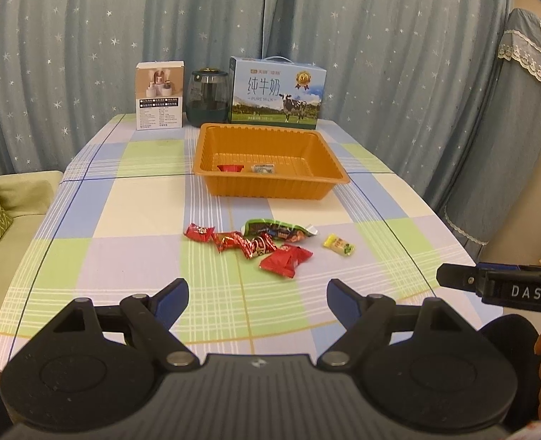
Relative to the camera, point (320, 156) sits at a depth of 0.56 m.
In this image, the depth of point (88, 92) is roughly 0.72 m.
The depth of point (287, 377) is 0.05 m.
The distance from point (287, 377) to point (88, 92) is 1.07 m.
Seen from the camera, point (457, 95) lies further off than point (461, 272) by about 0.79 m.
